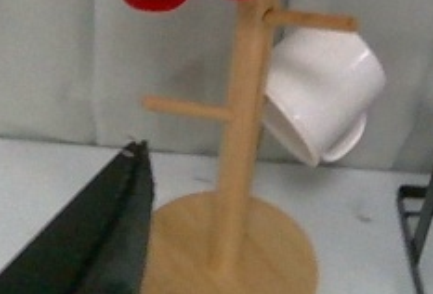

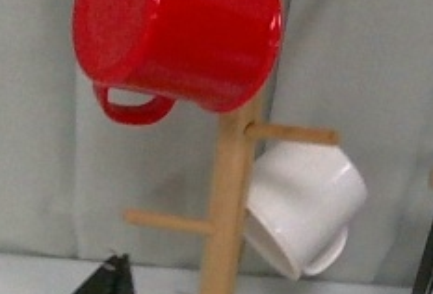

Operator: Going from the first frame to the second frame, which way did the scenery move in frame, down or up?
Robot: Down.
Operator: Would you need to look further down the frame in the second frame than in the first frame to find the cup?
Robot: Yes.
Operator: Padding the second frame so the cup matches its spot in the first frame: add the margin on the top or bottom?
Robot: Bottom.
